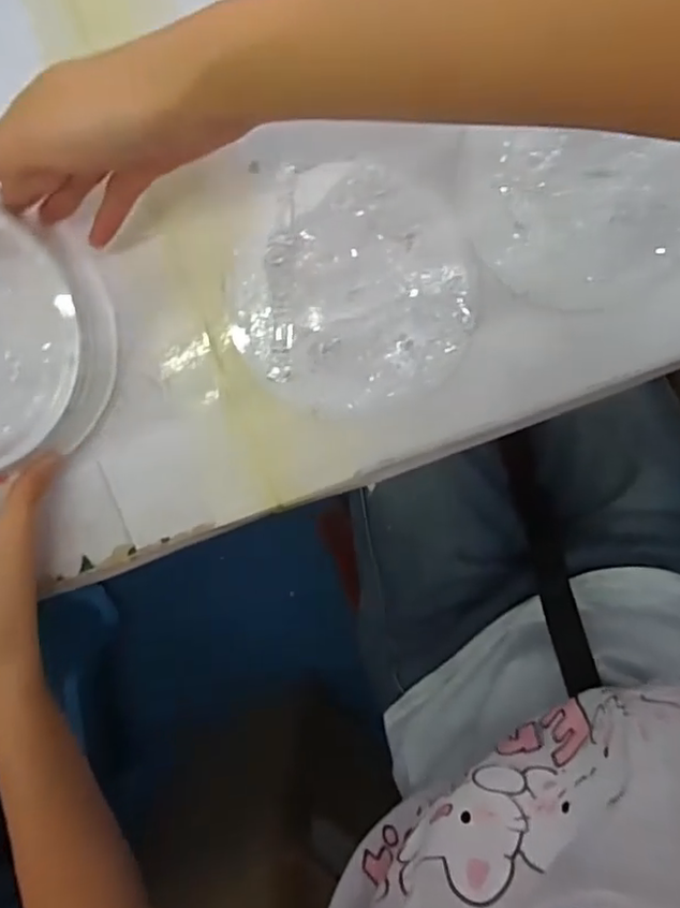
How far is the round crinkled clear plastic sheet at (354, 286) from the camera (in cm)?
35.3
